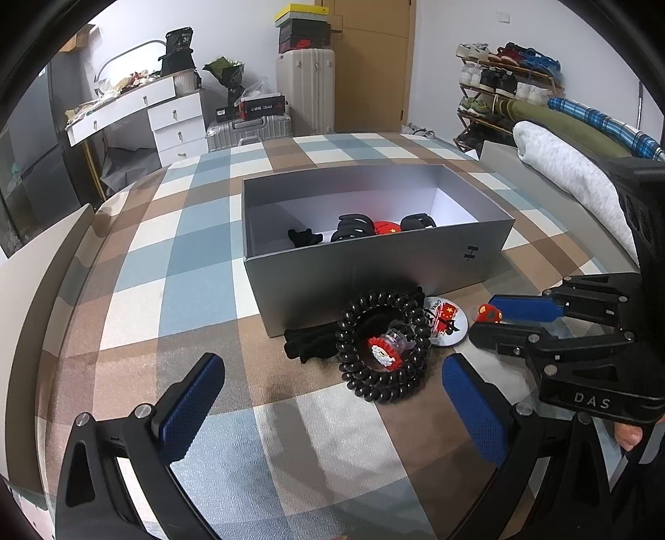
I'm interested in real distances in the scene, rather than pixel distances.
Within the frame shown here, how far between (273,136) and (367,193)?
1.247 metres

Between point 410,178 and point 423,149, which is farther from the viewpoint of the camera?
point 423,149

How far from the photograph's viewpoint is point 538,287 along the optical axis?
0.613ft

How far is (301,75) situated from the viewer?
1.107m

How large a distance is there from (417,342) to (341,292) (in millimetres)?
50

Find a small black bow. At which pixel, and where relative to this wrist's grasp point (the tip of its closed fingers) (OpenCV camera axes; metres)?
(305,238), offset (-0.022, -0.072, 0.074)

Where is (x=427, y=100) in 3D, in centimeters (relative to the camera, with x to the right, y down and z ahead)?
(79.8, -153.9, 162.9)

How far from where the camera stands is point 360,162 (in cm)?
35.8

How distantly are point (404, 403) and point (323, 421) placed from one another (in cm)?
4.5

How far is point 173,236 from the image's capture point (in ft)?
0.748

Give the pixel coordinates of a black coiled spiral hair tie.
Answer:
[384, 345]

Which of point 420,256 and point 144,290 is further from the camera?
point 144,290

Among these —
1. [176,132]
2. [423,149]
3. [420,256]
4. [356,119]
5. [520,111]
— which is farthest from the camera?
[356,119]

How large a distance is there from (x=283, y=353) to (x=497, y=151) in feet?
1.689

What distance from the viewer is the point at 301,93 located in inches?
46.99

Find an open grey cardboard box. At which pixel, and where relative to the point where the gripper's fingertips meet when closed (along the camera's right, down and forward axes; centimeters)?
(373, 266), offset (2.2, -4.4, 0.4)

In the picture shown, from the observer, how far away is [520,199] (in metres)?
0.324

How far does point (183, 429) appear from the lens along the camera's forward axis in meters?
0.064

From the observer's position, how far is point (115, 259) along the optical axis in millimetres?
204

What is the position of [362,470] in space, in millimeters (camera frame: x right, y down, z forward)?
(15, 92, 101)
